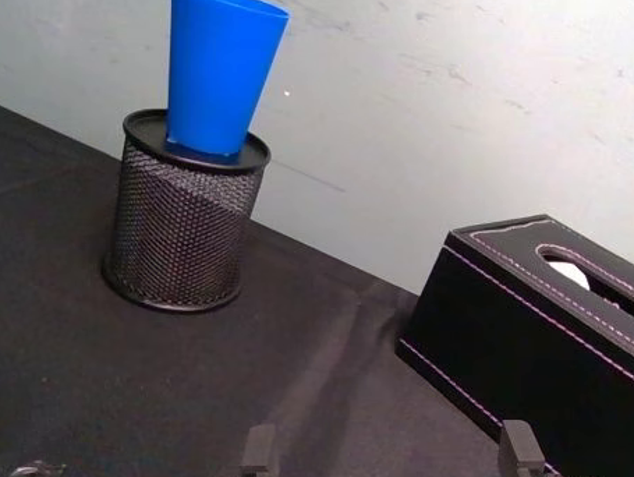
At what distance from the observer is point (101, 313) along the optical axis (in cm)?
31.5

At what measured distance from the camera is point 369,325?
376 mm

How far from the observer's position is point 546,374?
0.280 metres

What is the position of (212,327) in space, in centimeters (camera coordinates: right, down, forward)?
(-6.2, 5.3, 33.1)

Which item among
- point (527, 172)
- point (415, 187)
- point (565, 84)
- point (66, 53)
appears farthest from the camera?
point (66, 53)

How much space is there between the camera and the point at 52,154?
1.538 ft

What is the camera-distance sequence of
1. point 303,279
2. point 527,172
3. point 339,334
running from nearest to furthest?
point 339,334 < point 303,279 < point 527,172

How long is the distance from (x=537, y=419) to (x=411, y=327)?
93mm

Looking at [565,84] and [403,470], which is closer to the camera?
[403,470]

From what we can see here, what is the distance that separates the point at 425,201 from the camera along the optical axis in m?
0.674

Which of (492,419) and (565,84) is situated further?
(565,84)

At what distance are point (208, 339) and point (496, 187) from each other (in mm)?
432

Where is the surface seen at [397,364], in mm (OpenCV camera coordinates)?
(52, 81, 345)

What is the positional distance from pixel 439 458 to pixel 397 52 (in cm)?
47.7

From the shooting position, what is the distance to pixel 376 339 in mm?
363

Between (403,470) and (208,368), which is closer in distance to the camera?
(403,470)

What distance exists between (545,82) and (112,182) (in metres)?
0.443

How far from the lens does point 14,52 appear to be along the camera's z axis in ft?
2.810

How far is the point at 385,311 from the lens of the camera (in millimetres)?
396

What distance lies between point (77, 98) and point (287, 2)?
0.372 m

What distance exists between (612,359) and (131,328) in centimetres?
25.3

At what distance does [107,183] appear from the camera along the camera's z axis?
45.2cm

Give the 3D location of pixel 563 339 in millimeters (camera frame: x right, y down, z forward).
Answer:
(126, 52, 271)
